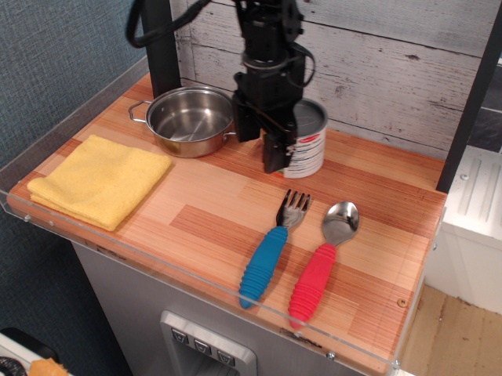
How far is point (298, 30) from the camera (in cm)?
40.0
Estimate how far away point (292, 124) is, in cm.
40.9
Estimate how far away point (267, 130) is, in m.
0.443
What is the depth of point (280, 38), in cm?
38.9
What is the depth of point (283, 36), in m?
0.388
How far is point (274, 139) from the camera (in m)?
0.419
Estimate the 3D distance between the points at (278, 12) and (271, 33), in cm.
2.2
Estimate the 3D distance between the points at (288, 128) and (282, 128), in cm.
1.7
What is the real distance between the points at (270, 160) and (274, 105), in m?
0.051
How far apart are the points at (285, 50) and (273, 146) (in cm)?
8.3
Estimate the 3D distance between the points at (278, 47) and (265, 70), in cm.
2.2
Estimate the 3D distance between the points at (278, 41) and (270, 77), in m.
0.031
